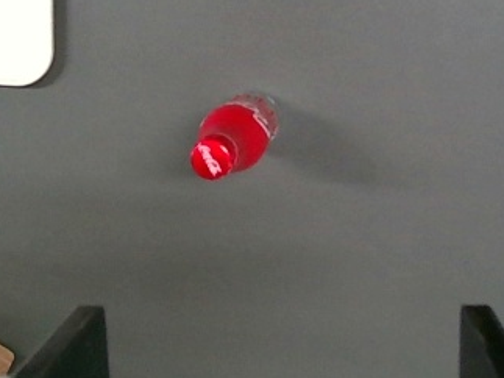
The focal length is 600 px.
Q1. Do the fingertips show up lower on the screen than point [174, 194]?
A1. yes

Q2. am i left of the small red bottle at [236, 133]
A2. no

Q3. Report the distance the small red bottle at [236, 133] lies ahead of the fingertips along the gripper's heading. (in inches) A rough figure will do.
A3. 11 in

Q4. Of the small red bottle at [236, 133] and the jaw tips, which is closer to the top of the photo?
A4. the small red bottle at [236, 133]

